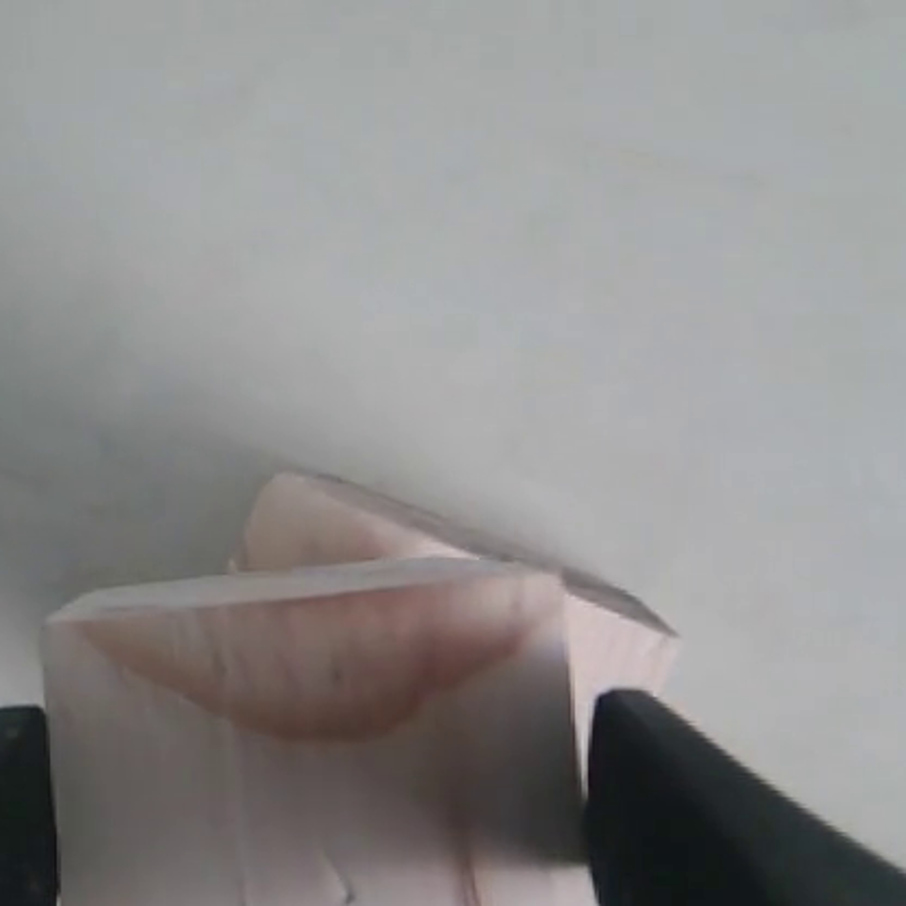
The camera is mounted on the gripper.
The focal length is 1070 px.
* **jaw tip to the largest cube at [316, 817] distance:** 1 cm
